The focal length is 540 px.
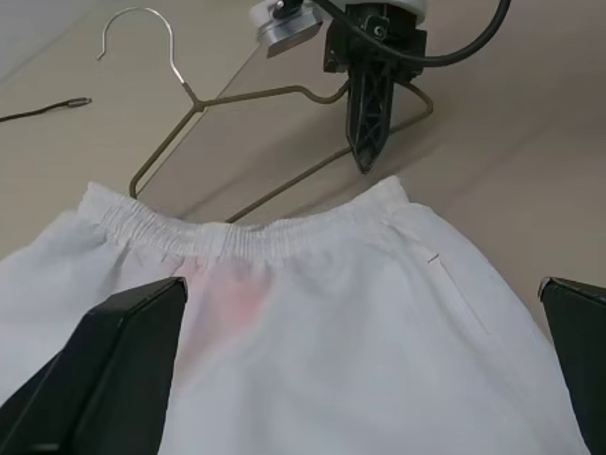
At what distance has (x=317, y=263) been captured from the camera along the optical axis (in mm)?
345

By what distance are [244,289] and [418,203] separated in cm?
13.5

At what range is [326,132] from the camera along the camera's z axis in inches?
18.42

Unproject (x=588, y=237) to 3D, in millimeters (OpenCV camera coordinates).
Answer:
(171, 6, 318)

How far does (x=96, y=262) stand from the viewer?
392 mm

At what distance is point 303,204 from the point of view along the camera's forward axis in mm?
405

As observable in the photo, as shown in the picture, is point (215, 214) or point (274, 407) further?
point (215, 214)

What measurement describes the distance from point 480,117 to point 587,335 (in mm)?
375

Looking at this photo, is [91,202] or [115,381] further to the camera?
[91,202]

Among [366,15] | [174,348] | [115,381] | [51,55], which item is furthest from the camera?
[51,55]

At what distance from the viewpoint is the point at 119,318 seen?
7.6 cm

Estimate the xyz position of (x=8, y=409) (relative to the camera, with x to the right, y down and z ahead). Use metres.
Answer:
(-0.035, 0.022, 0.064)

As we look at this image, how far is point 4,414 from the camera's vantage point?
63 mm

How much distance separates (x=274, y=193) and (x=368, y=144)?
0.084 m

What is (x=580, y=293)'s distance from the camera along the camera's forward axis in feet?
0.298

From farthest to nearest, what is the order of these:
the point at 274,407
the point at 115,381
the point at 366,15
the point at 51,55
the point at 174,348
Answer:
the point at 51,55, the point at 366,15, the point at 274,407, the point at 174,348, the point at 115,381

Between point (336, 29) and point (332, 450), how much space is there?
0.262 m

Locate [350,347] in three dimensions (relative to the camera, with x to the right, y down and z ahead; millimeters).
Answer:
(26, 66, 292)

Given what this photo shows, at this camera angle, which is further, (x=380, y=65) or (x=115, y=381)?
(x=380, y=65)

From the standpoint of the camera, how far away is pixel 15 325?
0.361 meters

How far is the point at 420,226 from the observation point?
13.69 inches

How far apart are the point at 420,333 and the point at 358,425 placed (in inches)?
2.43

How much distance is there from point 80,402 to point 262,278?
0.285 meters
